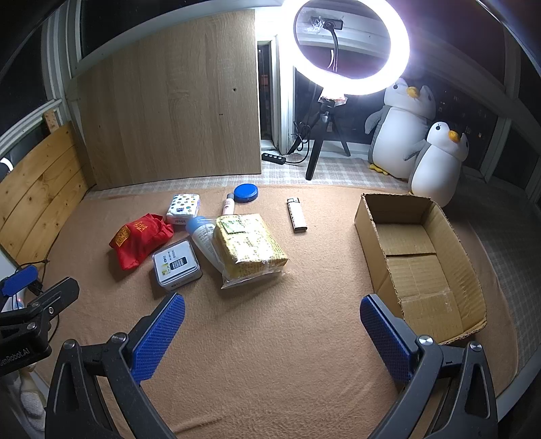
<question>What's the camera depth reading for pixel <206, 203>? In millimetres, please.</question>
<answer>421 mm</answer>
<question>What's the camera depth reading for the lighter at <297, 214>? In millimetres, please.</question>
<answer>375 mm</answer>
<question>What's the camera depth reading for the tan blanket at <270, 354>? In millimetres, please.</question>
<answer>227 mm</answer>
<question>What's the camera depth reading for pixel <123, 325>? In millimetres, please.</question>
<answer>243 mm</answer>
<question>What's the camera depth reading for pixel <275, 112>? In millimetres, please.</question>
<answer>478 mm</answer>
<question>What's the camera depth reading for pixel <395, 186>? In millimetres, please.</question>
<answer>452 mm</answer>
